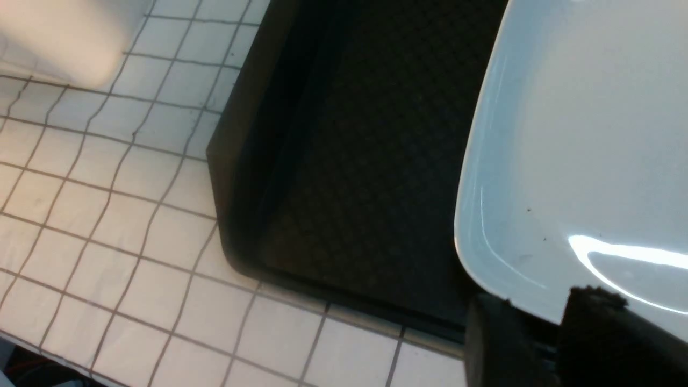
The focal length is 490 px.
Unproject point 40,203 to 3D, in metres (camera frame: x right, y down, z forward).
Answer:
(-0.246, 0.001, 0.385)

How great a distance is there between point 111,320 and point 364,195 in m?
0.192

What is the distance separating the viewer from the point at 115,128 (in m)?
0.394

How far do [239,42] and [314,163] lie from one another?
0.439 feet

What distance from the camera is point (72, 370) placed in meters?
0.332

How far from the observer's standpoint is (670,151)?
0.279 m

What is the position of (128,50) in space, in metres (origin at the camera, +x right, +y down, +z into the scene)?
(-0.193, -0.130, 0.421)

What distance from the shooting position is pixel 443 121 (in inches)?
12.71

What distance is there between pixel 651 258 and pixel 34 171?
44.4cm

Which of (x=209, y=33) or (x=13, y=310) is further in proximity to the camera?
(x=209, y=33)

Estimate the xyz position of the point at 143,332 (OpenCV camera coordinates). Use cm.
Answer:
(-13.9, 8.6, 32.4)

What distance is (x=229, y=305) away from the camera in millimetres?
316

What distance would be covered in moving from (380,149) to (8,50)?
1.011 feet

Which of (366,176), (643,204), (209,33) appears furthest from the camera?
(209,33)

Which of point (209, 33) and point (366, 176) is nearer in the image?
point (366, 176)

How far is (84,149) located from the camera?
0.394 m

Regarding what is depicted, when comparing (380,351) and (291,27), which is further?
(291,27)

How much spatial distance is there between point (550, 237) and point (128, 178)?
0.300 meters

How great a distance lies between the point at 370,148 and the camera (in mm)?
329

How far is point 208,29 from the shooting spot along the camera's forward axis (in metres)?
0.406

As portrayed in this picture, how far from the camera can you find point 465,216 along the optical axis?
11.10 inches

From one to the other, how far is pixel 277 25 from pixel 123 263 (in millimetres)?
201

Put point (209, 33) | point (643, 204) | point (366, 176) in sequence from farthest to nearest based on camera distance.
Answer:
point (209, 33)
point (366, 176)
point (643, 204)
